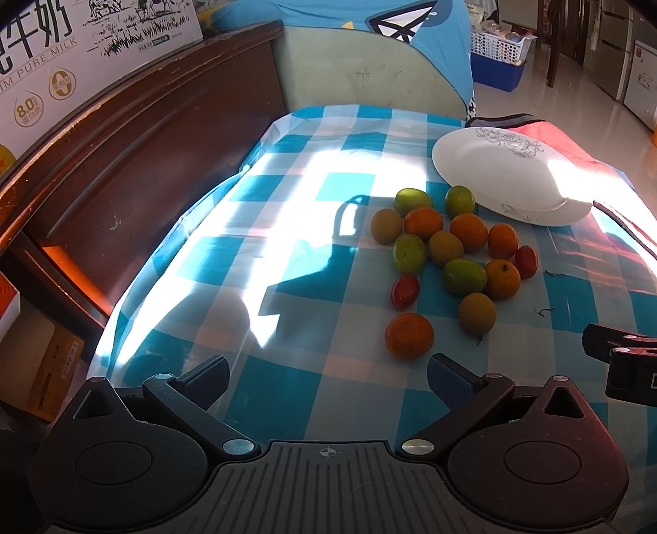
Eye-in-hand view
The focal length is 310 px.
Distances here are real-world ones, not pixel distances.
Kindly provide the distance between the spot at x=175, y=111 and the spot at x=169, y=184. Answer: 3.1 inches
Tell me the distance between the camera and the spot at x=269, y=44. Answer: 14.3 inches
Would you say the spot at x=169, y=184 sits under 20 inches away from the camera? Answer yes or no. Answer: yes
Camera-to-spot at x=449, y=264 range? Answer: 8.3 inches
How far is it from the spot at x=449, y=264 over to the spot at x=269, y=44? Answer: 16.8 inches
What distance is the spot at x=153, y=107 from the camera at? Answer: 8.5 inches
